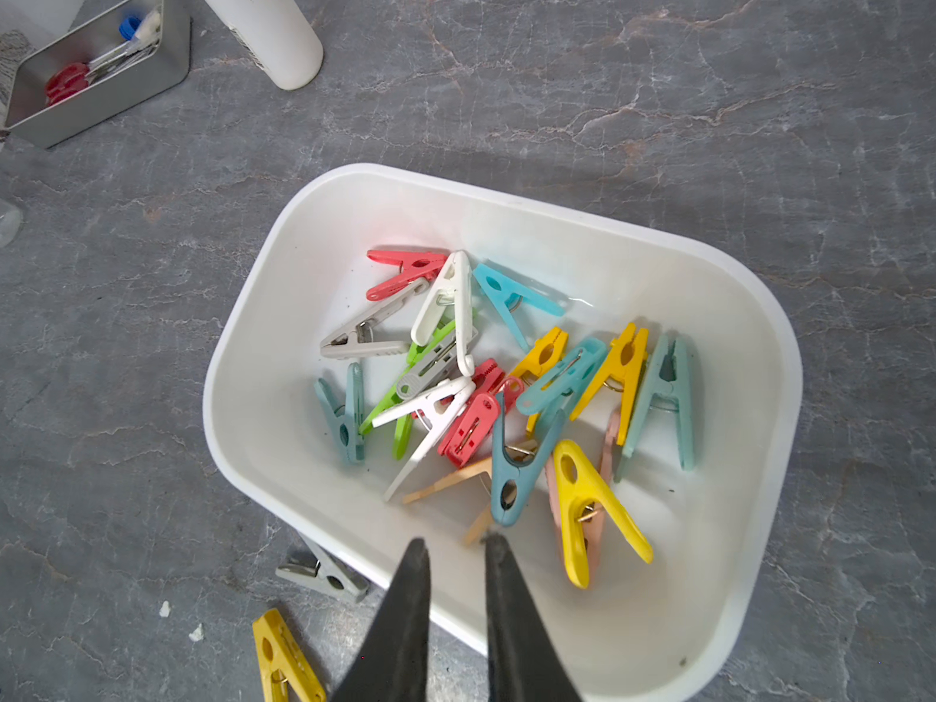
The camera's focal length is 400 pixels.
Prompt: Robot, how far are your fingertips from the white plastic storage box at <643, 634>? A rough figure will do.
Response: Approximately 11 centimeters.

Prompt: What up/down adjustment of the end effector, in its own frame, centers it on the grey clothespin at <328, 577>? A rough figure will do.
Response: The up/down move of the end effector in its own frame that lines it up with the grey clothespin at <328, 577> is 12 centimeters down.

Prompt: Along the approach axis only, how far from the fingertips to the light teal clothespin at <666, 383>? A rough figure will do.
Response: Estimated 10 centimeters.

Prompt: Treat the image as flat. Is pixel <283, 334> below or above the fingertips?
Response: In the image, pixel <283, 334> is above the fingertips.

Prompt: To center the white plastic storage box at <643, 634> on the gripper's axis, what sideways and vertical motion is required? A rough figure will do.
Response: To center the white plastic storage box at <643, 634> on the tool axis, the gripper moves 8 centimeters right and 8 centimeters down.

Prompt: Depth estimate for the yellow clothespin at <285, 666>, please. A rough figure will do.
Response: The depth is 22 centimeters.

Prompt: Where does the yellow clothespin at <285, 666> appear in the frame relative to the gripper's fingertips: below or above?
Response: The yellow clothespin at <285, 666> appears below the gripper's fingertips in the frame.

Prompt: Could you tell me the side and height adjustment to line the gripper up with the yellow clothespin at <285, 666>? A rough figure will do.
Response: 9 centimeters left and 16 centimeters down to line up with the yellow clothespin at <285, 666>.

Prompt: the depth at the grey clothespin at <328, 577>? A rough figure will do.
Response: Roughly 22 centimeters.

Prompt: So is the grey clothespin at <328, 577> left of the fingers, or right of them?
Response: Left for the grey clothespin at <328, 577>.

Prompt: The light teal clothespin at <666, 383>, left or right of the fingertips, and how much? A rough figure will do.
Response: Roughly 10 centimeters right for the light teal clothespin at <666, 383>.

